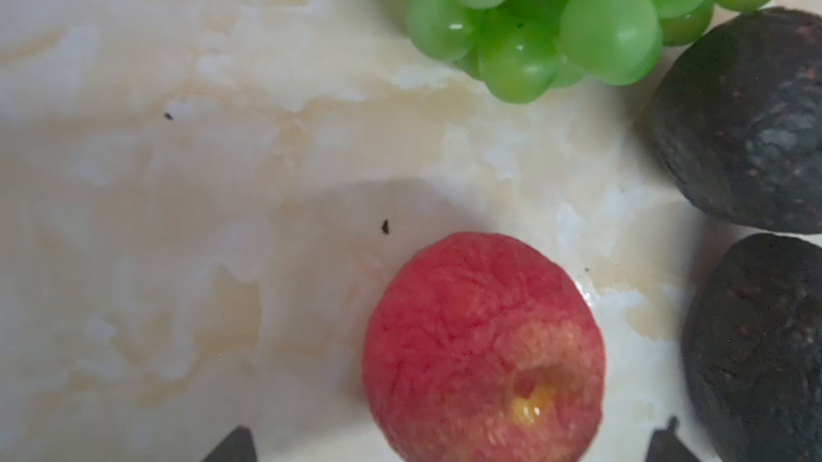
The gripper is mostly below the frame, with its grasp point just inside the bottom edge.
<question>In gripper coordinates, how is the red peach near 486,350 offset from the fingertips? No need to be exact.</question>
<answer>right 1 centimeter / up 2 centimeters / forward 1 centimeter</answer>
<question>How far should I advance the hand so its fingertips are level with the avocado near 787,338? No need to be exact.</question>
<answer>4 centimeters</answer>
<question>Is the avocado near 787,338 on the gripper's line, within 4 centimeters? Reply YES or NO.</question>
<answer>NO</answer>
